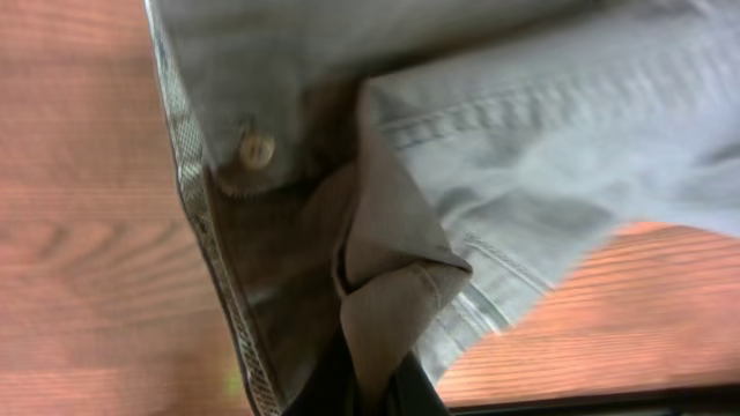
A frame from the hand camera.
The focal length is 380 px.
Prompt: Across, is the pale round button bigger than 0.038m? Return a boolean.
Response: false

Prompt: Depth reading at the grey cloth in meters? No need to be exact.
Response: 0.19m

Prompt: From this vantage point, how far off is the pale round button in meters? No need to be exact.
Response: 0.18m

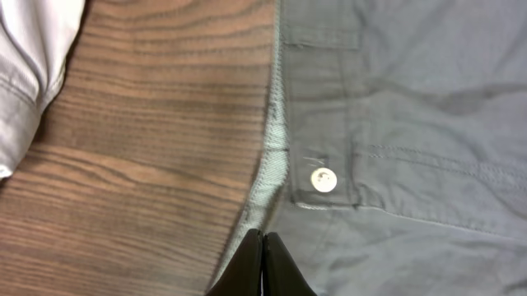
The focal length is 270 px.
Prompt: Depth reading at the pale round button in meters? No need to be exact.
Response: 0.18m

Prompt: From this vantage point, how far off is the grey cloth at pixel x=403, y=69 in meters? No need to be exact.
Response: 0.18m

